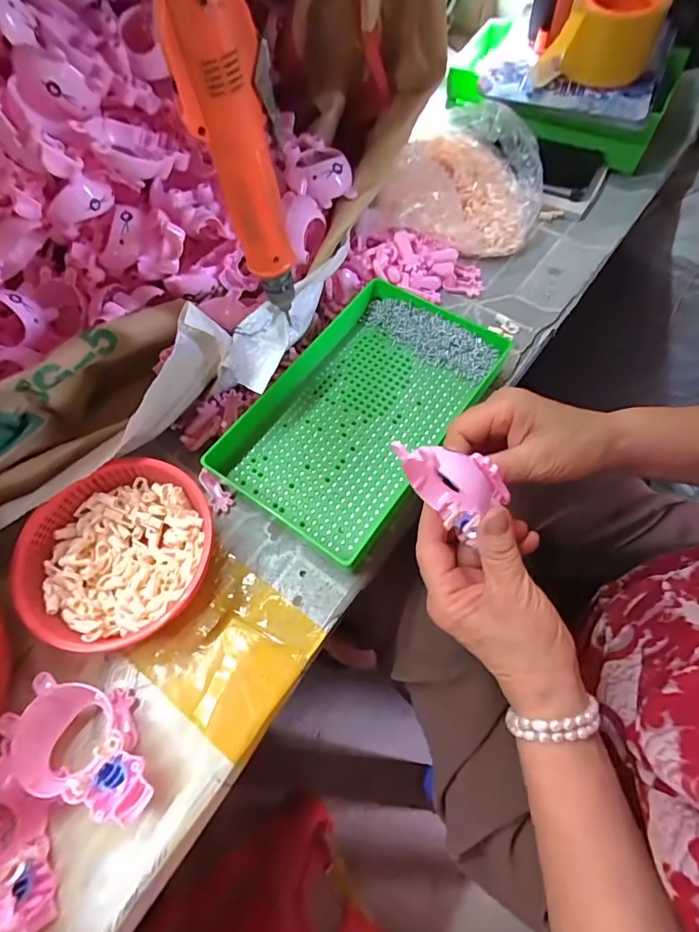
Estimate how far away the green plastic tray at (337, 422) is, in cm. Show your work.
Endpoints: (437, 305), (275, 519)
Actual size: about 23.1 cm
Apparent size = sqrt((437 - 275)^2 + (519 - 305)^2) = 268 px
Focal length: about 480 px
Distance from the camera = focal length * actual size / apparent size = 480 * 23.1 / 268 = 41.4 cm
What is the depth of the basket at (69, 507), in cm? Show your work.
Endpoints: (12, 555), (211, 555)
Actual size: about 14.8 cm
Apparent size = 211 - 12 = 199 px
Distance from the camera = focal length * actual size / apparent size = 480 * 14.8 / 199 = 35.7 cm
